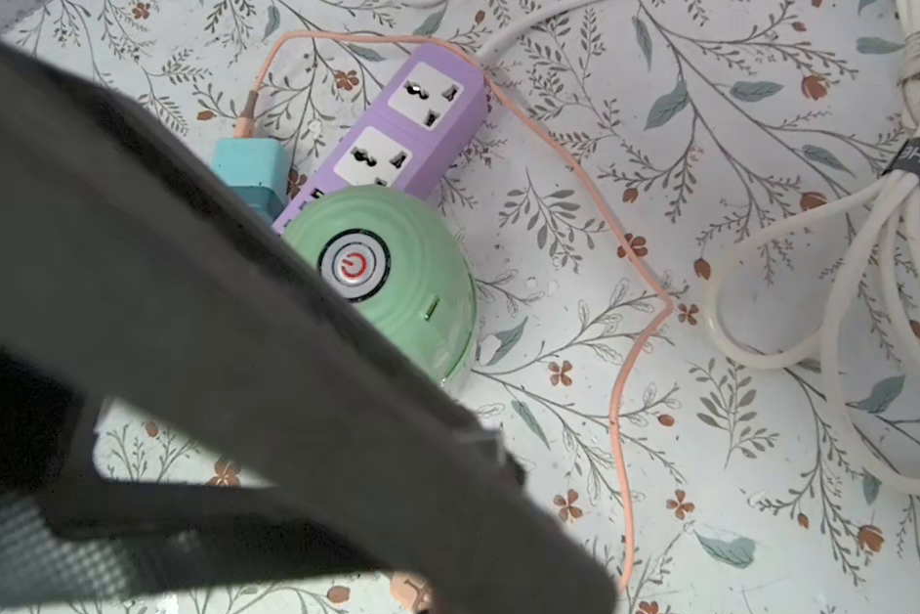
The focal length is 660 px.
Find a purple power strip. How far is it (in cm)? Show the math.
Position in the image: (408, 129)
Edges: (354, 123), (436, 189)
Apparent size = sqrt((436 - 354)^2 + (189 - 123)^2) = 105 px
Real size: about 5.9 cm
Depth = focal length * real size / apparent size = 660 * 5.9 / 105 = 37.1 cm
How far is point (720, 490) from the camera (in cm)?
32.5
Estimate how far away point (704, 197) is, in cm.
37.9
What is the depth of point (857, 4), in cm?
41.7
